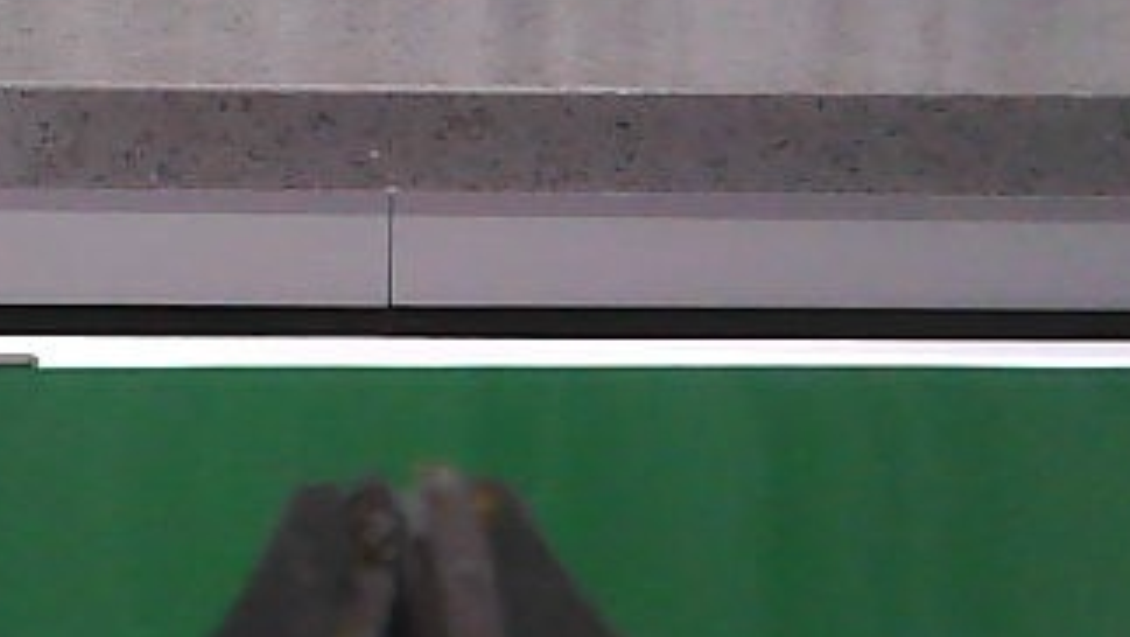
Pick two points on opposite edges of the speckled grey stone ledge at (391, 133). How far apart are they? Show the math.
Physical size ≈ 3.5 cm
Edge pixels: (391, 92), (391, 187)
Apparent size = 187 - 92 = 95 px
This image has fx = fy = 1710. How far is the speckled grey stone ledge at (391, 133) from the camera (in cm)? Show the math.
Depth = focal length · physical size / apparent size = 1710 · 3.5 / 95 = 63.0 cm
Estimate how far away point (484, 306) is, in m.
0.639
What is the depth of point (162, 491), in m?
0.395
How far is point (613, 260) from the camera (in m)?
0.630
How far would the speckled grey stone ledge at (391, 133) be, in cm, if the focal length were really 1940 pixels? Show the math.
Depth = focal length · physical size / apparent size = 1940 · 3.5 / 95 = 71.5 cm
